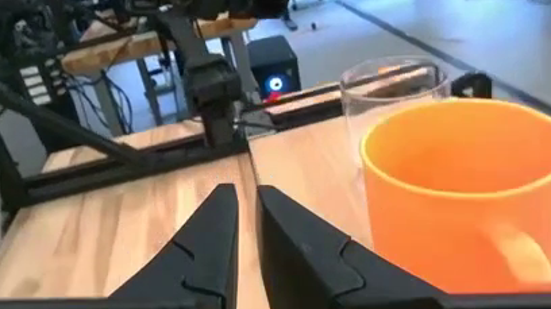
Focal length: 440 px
- What's the camera depth reading for the mug seen at (466, 204)? Answer in centimeters.
- ~17.8 centimetres.
- how far away is pixel (485, 232) from the mug seen at (466, 204)
Answer in centimeters.
- ~1.3 centimetres.
- Please report the distance between the lens and pixel (389, 130). Answer in centimeters.
- ~23.8 centimetres.
